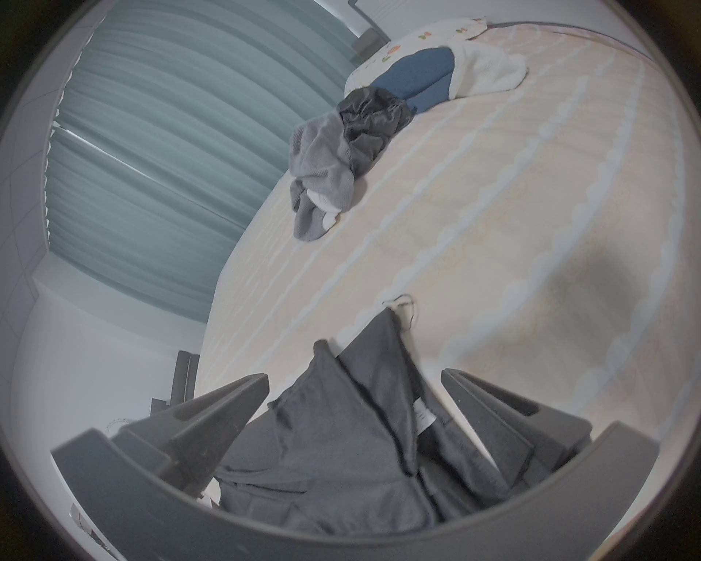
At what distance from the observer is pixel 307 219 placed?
343 millimetres

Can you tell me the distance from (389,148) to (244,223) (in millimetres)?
1559

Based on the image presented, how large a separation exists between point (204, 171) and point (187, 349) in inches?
80.01

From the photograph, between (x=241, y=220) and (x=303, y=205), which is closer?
(x=303, y=205)

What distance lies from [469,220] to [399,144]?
0.695 feet

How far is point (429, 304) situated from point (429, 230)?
0.072 m

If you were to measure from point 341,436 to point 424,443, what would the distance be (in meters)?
0.070

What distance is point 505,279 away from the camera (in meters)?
0.110

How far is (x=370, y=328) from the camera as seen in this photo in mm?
162

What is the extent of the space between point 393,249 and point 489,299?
0.347ft

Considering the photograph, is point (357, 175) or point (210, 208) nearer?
point (357, 175)

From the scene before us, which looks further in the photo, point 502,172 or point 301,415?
point 301,415

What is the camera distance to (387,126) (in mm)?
271

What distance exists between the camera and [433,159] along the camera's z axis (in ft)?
0.652

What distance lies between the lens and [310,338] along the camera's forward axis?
0.233 metres

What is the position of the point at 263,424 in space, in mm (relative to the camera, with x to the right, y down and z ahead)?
(-127, 210, 221)

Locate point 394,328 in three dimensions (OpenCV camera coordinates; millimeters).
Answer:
(36, 39, 151)

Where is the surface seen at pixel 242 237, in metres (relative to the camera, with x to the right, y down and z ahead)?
(-0.735, -0.291, 1.162)

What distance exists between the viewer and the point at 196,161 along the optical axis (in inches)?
39.00

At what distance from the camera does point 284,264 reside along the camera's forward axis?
38.2cm

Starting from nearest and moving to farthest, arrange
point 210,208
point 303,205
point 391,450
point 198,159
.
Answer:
point 391,450 < point 303,205 < point 198,159 < point 210,208

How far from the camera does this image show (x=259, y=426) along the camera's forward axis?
8.92 inches

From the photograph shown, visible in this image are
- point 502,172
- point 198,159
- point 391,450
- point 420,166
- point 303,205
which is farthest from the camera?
point 198,159
